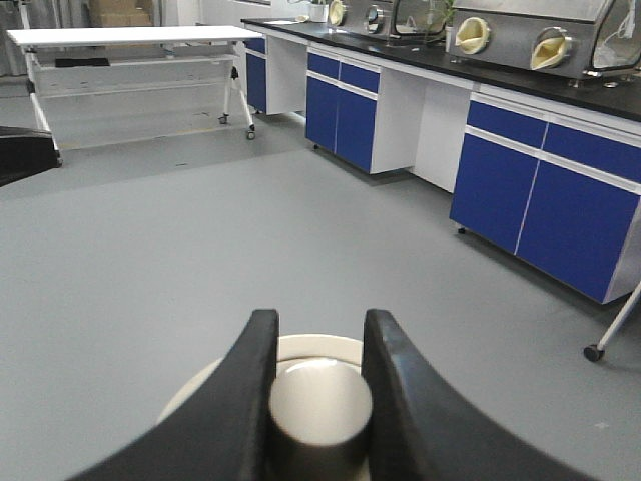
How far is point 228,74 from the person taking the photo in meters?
3.689

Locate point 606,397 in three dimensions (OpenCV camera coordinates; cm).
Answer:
(85.2, 52.3, 149.1)

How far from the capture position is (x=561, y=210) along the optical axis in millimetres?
1861

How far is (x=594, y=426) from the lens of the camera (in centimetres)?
139.2

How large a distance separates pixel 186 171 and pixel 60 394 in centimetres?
177.0

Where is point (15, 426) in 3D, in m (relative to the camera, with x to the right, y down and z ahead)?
(-0.806, 0.541, 1.318)

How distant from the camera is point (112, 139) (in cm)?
351.8

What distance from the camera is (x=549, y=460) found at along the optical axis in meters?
0.074

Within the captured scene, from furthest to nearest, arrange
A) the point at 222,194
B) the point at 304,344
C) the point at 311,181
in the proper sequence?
1. the point at 311,181
2. the point at 222,194
3. the point at 304,344

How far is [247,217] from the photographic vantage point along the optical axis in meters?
2.487

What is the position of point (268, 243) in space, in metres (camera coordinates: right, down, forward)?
(-0.235, 0.093, 2.258)

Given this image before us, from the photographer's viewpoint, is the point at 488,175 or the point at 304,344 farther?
the point at 488,175

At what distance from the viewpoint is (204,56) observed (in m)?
3.405

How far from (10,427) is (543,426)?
4.715 ft

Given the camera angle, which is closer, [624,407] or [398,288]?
[624,407]

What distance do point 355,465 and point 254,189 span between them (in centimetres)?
274.1

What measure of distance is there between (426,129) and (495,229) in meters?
0.930

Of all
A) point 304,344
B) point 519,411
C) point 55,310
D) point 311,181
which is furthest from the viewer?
point 311,181

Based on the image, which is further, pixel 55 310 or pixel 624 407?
pixel 55 310

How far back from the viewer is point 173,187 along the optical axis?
2782mm

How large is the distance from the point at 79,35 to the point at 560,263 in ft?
9.430

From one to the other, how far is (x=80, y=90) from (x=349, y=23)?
1.727m

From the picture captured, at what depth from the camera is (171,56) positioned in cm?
326.4
